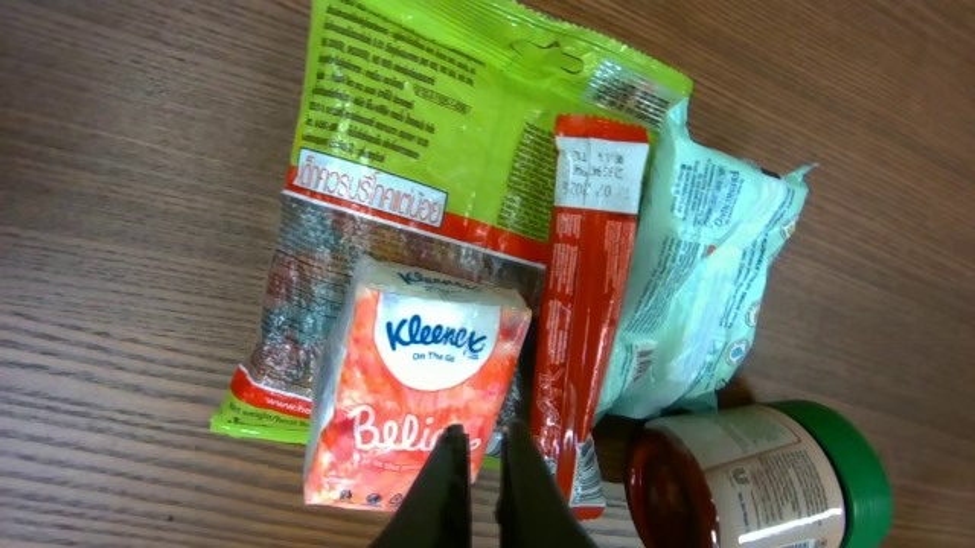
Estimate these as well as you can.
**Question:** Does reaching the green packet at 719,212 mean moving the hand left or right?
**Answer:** Right

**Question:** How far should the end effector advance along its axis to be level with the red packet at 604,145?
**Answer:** 10.2 centimeters

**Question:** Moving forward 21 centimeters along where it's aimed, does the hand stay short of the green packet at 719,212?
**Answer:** No

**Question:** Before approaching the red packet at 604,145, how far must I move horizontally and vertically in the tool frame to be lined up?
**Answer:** 4.0 centimeters right, 3.7 centimeters up

